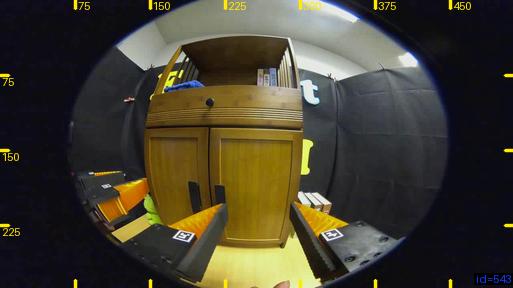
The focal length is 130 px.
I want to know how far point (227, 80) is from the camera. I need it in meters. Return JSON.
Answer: {"estimate_m": 0.742}
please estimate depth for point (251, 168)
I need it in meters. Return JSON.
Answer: {"estimate_m": 0.369}
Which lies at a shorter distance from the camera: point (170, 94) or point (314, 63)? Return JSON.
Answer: {"estimate": "point (170, 94)"}
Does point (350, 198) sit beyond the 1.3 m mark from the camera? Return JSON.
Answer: {"estimate": false}
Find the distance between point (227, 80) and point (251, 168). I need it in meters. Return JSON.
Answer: {"estimate_m": 0.715}
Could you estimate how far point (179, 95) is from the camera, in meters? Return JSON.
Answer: {"estimate_m": 0.358}
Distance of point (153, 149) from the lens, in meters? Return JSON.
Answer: {"estimate_m": 0.352}
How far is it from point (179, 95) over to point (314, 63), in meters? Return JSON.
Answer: {"estimate_m": 1.471}
